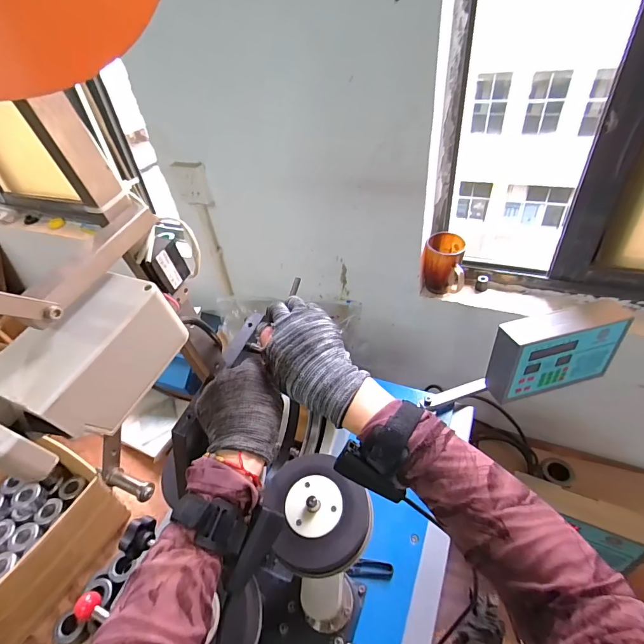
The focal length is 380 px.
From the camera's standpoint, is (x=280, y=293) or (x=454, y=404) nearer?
(x=454, y=404)

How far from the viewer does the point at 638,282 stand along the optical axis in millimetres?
706

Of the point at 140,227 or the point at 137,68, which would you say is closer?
the point at 140,227

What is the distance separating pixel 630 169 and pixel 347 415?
652 mm

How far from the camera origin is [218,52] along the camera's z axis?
2.441ft

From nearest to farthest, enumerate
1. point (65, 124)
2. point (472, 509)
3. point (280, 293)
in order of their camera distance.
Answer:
1. point (65, 124)
2. point (472, 509)
3. point (280, 293)

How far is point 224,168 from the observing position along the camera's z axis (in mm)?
889

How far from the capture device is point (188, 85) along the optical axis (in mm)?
793

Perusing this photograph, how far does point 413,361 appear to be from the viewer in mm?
964

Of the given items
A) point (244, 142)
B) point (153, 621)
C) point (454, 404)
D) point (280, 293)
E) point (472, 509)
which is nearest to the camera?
point (153, 621)

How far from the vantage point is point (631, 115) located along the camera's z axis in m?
0.576

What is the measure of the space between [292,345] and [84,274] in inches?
7.23

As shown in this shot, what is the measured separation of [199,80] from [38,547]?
97.4cm

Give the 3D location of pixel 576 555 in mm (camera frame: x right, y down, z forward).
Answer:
(177, 162, 266)

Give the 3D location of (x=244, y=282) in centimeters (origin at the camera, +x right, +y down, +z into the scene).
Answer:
(-21.2, -10.7, 104.7)

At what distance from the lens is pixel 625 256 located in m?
0.712

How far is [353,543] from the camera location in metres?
0.450

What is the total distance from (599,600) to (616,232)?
2.202ft

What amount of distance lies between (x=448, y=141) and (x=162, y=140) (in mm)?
627

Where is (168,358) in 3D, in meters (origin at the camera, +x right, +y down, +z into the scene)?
(-0.111, 0.026, 0.276)

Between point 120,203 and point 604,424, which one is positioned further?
point 604,424

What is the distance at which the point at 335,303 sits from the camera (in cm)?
96.7

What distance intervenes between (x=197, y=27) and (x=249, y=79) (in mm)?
122
